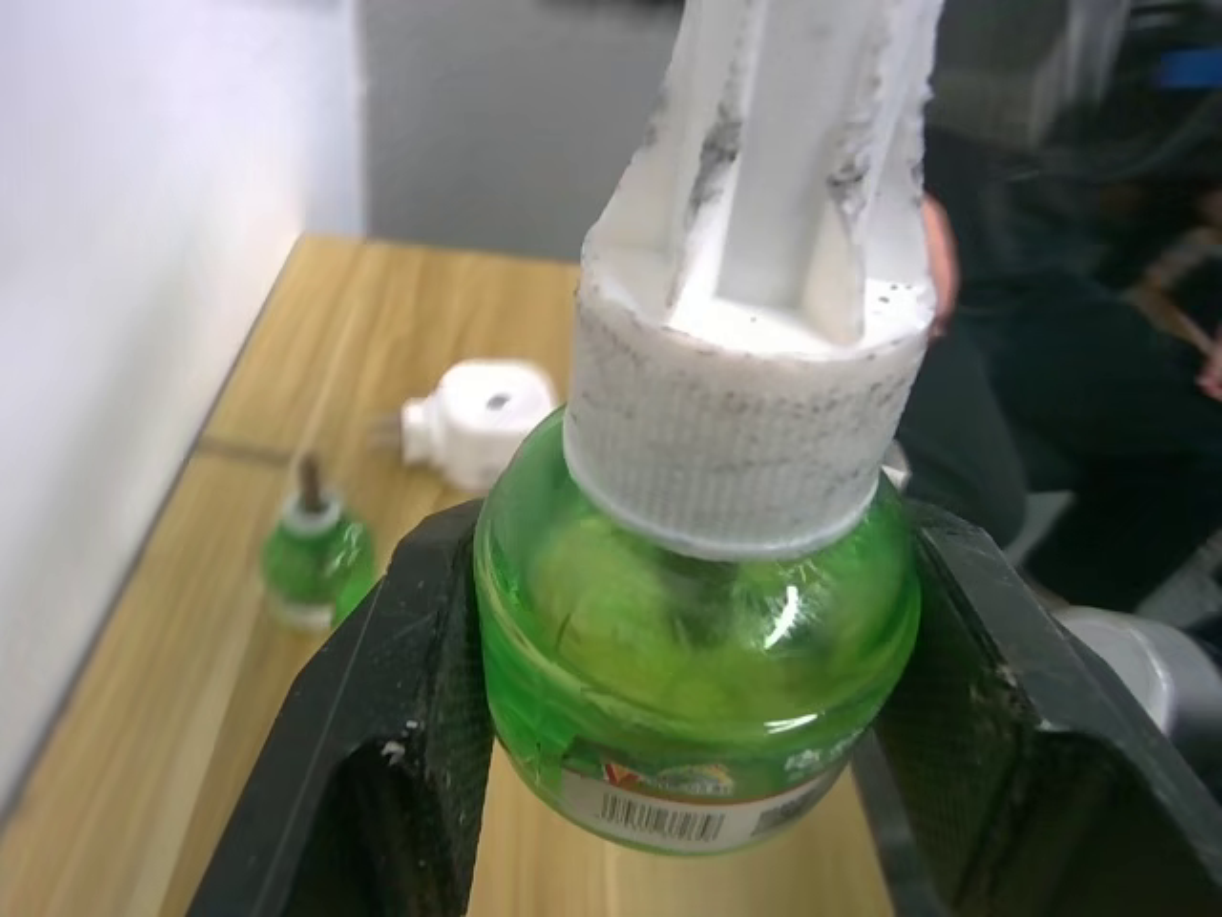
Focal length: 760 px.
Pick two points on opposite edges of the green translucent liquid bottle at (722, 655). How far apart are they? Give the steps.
Physical span: about 3.8 cm
Edges: (479, 607), (888, 689)
Span in pixels = sqrt((888 - 479)^2 + (689 - 607)^2) = 417 px
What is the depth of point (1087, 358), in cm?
89.2
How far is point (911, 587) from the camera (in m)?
0.07
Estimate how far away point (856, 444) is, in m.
0.06
